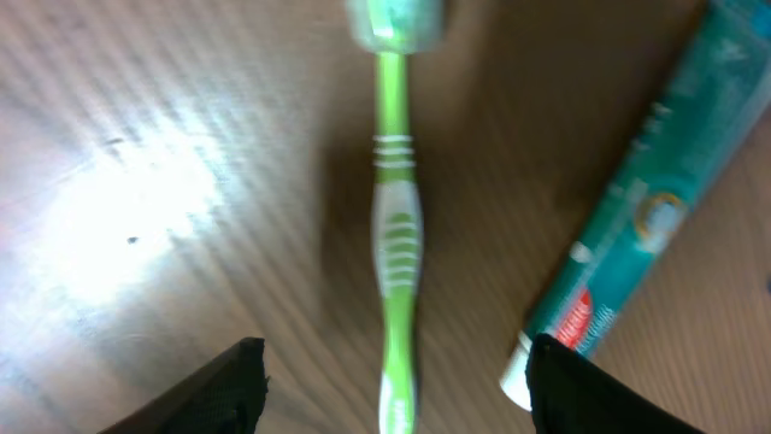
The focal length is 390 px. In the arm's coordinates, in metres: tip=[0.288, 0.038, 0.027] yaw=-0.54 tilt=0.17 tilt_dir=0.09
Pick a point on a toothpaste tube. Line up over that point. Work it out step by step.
Toothpaste tube: pixel (707, 110)
Spot straight below the gripper: (368, 275)
Error right in the image ≈ 0.097 m
Error up in the image ≈ 0.056 m
Image right, in the arm's axes = (cos(yaw), sin(yaw)) = (cos(-0.54), sin(-0.54)) = (0.858, -0.514)
Image up, in the arm's axes = (-sin(yaw), cos(yaw)) = (0.514, 0.858)
Move = error right · image right + error up · image up = 0.097 · (0.858, -0.514) + 0.056 · (0.514, 0.858) = (0.112, -0.002) m
Goal = tip + move = (0.288, 0.038) + (0.112, -0.002) = (0.400, 0.036) m
Length of the move = √(0.112² + (-0.002)²) = 0.112 m
Lined up before moving (within 0.02 m)? 0.112 ≥ 0.02, so no
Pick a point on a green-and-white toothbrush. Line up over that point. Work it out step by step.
Green-and-white toothbrush: pixel (398, 24)
Spot straight below the gripper: (368, 275)
Error right in the image ≈ 0.008 m
Error up in the image ≈ 0.077 m
Image right, in the arm's axes = (cos(yaw), sin(yaw)) = (cos(-0.54), sin(-0.54)) = (0.858, -0.514)
Image up, in the arm's axes = (-sin(yaw), cos(yaw)) = (0.514, 0.858)
Move = error right · image right + error up · image up = 0.008 · (0.858, -0.514) + 0.077 · (0.514, 0.858) = (0.046, 0.062) m
Goal = tip + move = (0.288, 0.038) + (0.046, 0.062) = (0.334, 0.100) m
Length of the move = √(0.046² + 0.062²) = 0.077 m
Lined up before moving (within 0.02 m)? 0.077 ≥ 0.02, so no
